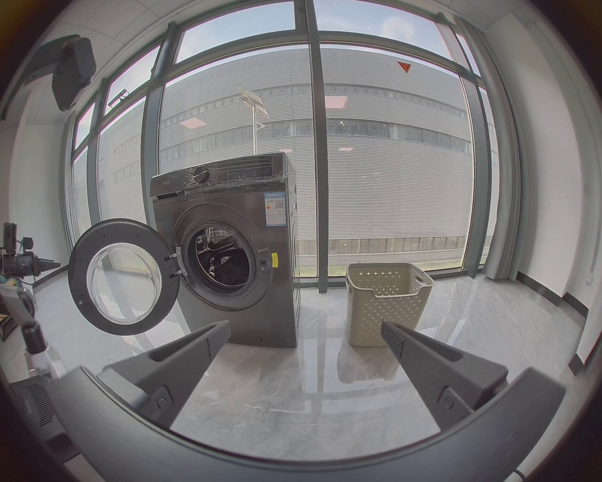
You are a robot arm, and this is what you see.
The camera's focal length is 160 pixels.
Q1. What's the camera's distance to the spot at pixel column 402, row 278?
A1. ~79.1 centimeters

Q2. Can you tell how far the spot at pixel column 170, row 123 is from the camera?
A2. ~100.2 centimeters

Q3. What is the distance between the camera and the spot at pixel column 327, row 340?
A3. ~74.5 centimeters

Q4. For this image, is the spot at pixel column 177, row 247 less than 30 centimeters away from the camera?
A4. no

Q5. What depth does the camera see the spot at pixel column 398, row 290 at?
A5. ~80.8 centimeters

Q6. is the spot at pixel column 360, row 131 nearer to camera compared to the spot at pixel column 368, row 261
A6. yes

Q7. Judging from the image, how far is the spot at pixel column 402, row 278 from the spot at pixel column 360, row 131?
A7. ~96.2 centimeters

